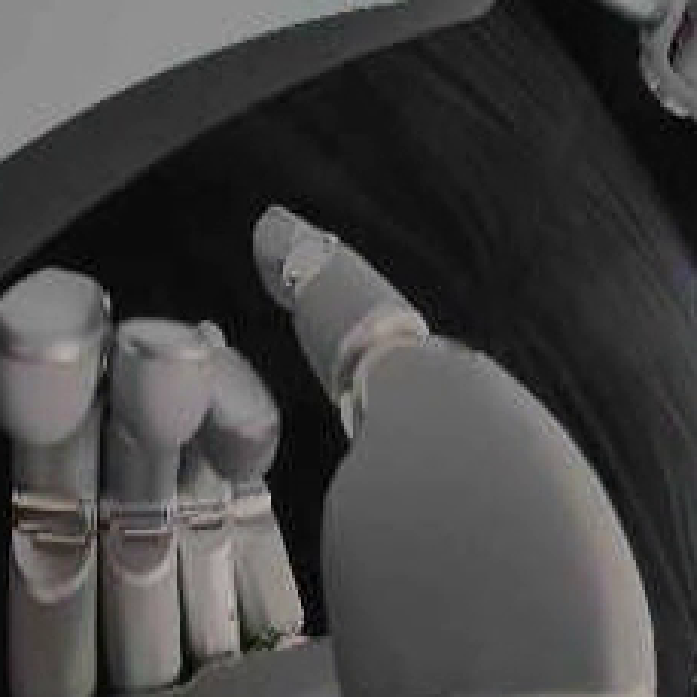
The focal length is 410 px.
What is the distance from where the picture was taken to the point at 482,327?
98.7 centimetres

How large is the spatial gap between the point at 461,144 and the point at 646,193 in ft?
5.31

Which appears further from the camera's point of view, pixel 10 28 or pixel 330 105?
pixel 330 105

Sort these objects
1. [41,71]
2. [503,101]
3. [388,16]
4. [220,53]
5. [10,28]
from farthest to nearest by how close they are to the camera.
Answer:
[503,101] → [388,16] → [220,53] → [41,71] → [10,28]

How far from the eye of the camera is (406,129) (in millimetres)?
1076

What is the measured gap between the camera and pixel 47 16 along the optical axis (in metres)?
0.10

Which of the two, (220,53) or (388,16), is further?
(388,16)

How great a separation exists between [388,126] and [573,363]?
2.490 ft

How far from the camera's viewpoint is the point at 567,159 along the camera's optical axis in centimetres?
153.5

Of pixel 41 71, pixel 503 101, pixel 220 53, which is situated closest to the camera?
pixel 41 71

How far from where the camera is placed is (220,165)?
2.558 ft

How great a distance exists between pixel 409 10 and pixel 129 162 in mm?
335

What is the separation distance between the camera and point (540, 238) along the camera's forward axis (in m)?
1.23

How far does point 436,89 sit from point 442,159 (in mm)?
260

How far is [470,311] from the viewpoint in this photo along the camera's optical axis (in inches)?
38.60

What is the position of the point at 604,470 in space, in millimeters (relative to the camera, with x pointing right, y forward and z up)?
(762, 1066, -266)

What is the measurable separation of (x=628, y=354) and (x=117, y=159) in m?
1.62

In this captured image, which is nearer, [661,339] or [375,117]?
[375,117]

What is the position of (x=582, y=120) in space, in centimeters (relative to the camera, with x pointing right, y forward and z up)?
(117.1, 178.8, 92.7)

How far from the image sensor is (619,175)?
182.4 centimetres

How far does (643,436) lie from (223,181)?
1481 millimetres

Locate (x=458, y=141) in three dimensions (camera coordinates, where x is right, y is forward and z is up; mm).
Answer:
(334, 1175, 501)

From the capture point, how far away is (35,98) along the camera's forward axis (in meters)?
0.12
